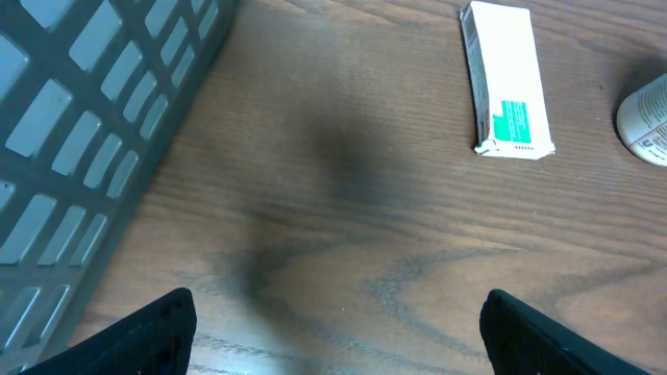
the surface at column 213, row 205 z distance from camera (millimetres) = 223
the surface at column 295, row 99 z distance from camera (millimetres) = 251
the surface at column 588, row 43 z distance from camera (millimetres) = 296
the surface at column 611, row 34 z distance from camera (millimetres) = 301
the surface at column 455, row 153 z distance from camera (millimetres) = 253
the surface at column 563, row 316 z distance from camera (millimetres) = 228
